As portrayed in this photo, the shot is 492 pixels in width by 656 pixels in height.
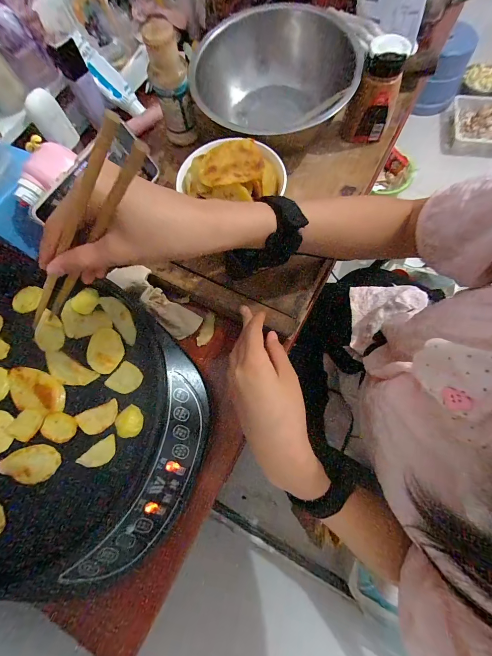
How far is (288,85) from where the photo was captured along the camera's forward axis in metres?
0.446

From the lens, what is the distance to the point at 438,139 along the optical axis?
142.0 cm

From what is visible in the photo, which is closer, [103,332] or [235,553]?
[103,332]

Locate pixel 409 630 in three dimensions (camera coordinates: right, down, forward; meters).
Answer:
(0.134, 0.248, 0.232)

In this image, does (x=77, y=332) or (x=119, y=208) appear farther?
(x=77, y=332)

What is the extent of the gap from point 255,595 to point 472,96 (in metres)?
2.180

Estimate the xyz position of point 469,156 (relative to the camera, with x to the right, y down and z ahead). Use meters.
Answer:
(1.102, -0.844, 1.399)

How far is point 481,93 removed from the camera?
1.401 metres

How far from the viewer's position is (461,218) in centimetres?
23.8

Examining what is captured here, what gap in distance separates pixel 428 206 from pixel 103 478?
0.415 m

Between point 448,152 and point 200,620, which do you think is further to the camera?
point 448,152

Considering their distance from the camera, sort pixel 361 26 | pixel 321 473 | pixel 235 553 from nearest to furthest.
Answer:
pixel 321 473 → pixel 361 26 → pixel 235 553

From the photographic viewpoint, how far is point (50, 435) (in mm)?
299

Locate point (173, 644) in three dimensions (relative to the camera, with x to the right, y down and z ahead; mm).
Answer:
(-106, 460, 413)

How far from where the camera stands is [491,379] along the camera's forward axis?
173mm

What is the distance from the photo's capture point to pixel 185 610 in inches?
19.38

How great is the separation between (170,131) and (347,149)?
26.1 cm

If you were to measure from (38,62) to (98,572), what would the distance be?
63.3cm

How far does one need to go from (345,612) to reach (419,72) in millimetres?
1133

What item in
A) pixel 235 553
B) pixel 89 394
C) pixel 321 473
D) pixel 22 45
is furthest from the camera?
pixel 235 553

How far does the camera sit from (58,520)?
27.4 centimetres

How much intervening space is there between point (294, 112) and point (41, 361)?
514 millimetres

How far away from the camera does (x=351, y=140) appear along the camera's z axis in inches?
16.18
